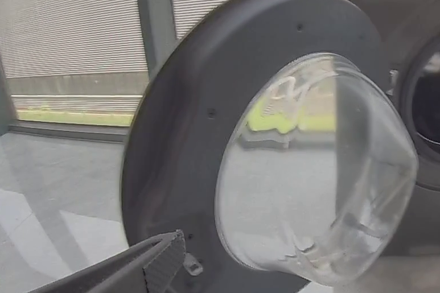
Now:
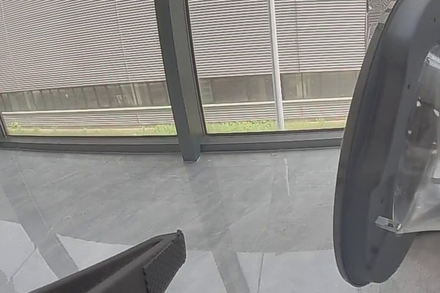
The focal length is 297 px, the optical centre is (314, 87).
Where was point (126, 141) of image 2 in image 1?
[122, 130]
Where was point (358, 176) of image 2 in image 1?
[144, 202]
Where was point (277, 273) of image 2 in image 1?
hidden
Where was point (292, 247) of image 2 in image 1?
hidden
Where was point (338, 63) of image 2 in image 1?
hidden
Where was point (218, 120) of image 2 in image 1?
hidden
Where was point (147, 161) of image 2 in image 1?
hidden
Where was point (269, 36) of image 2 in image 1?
hidden
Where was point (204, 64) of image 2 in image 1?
hidden
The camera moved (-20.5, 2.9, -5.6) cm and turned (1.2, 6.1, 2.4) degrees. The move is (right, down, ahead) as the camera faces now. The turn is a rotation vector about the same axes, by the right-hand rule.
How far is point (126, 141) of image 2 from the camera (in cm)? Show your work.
In image 1: (122, 130)
Lens distortion: too large to triangulate
Depth ≈ 134.8 cm
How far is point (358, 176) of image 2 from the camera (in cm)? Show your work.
In image 1: (144, 202)
Lens distortion: too large to triangulate
Depth ≈ 26.2 cm
